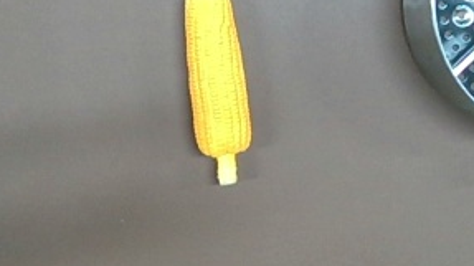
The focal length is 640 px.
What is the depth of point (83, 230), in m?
0.613
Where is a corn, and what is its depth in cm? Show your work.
Location: (220, 113)
Edges: (189, 71), (242, 65)
Size in pixels = sqrt((242 - 189)^2 + (71 - 65)^2) = 53 px
True size ≈ 4.6 cm
Distance = focal length * true size / size in pixels = 640 * 4.6 / 53 = 55.5 cm
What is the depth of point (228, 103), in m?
0.560
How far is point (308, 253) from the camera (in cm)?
61.5
